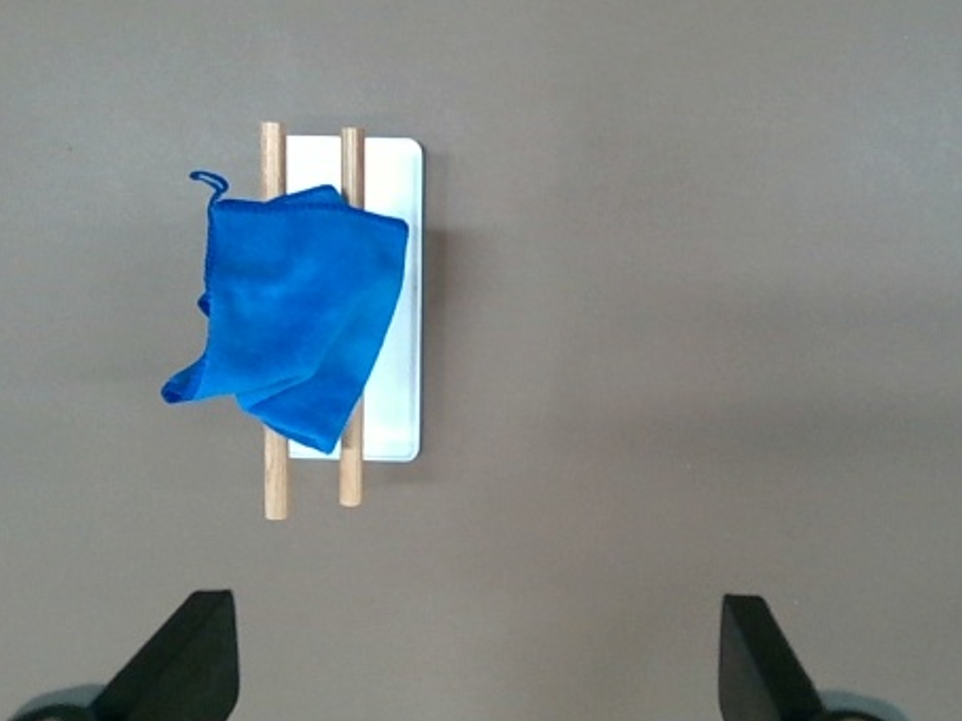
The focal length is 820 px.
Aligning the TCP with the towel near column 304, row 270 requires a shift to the left.
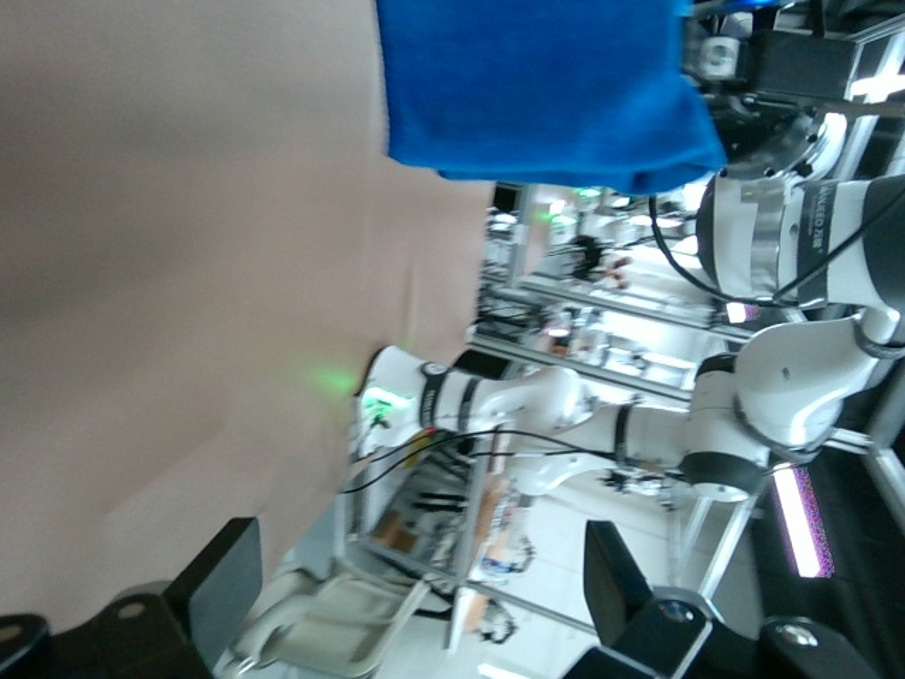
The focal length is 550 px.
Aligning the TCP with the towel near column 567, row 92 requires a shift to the right.
